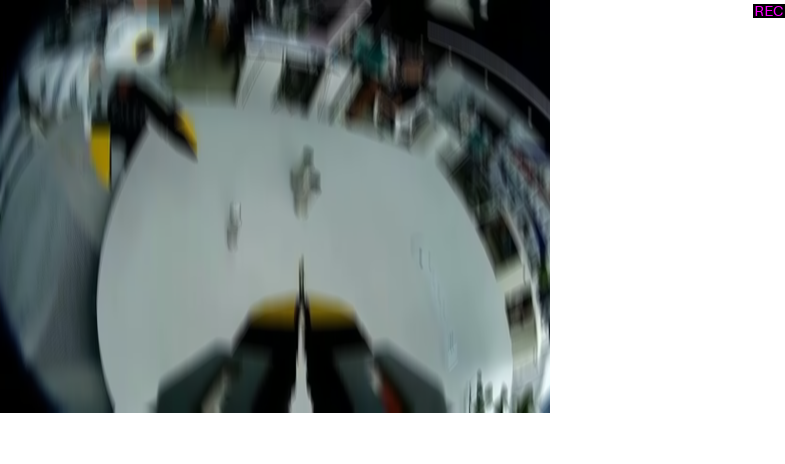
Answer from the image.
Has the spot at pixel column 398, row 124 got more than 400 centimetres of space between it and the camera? No.
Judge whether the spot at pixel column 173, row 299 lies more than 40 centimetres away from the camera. No.
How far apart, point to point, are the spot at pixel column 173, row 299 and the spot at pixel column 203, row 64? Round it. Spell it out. Three hundred seventy-six centimetres.
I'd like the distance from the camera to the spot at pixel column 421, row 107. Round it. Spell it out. One hundred fifty centimetres.
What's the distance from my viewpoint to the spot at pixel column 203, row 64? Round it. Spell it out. Two hundred sixty-nine centimetres.
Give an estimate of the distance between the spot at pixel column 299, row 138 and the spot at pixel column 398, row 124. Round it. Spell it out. One hundred ninety-two centimetres.
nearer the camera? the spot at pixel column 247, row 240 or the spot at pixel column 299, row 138 The spot at pixel column 247, row 240.
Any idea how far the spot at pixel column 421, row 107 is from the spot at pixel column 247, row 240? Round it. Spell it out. Two hundred twenty-four centimetres.
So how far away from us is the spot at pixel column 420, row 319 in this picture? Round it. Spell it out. Twenty-six centimetres.
